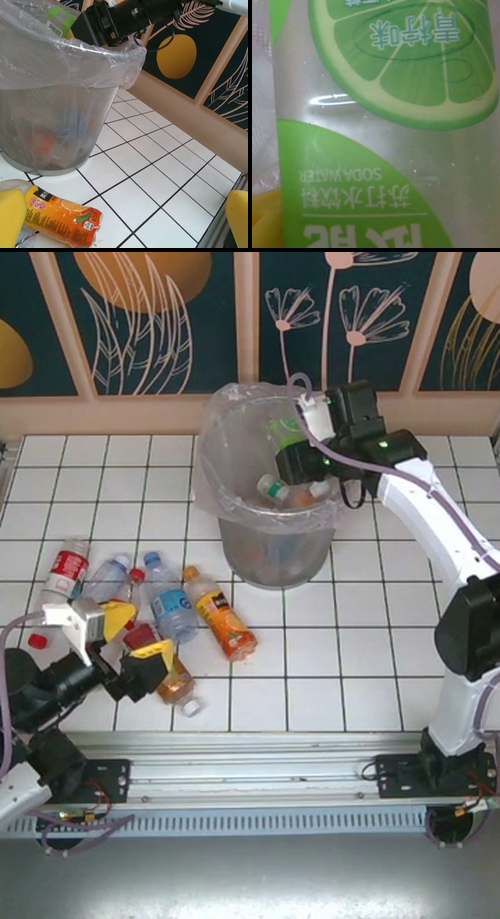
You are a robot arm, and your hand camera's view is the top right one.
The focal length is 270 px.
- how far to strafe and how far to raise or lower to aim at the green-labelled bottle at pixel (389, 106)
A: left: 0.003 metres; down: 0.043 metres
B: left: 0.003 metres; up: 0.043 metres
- B
